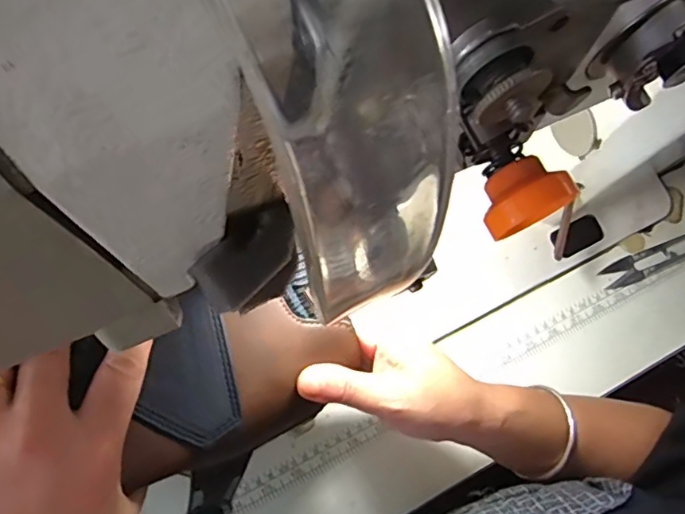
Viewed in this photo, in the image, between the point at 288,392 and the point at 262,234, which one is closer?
the point at 262,234

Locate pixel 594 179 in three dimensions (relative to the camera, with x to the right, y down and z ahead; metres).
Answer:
(0.197, -0.060, 0.428)

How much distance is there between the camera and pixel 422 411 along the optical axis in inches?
12.14

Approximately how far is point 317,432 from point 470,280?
0.641ft

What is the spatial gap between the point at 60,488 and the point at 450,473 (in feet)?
1.006

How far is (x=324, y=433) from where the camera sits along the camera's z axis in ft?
1.480

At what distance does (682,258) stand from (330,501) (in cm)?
39.3

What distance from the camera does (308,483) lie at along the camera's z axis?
44.1 centimetres

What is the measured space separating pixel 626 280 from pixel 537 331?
0.340 ft

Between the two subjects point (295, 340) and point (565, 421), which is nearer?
point (295, 340)

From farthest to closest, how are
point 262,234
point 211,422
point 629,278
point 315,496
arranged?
point 629,278
point 315,496
point 211,422
point 262,234

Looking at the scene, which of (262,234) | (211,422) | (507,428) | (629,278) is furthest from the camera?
(629,278)

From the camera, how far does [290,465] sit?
17.54 inches

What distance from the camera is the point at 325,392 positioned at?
0.301 m

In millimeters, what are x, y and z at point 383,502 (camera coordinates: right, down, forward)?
(32, 195, 435)

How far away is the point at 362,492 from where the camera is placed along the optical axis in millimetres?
432

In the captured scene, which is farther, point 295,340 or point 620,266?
point 620,266

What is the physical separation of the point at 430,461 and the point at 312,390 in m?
0.197

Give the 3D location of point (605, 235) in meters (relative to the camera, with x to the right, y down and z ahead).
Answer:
(0.254, -0.021, 0.527)

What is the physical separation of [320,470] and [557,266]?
0.277 m

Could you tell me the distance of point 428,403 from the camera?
0.309 meters

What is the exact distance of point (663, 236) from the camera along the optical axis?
52.6 centimetres

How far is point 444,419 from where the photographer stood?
1.025ft
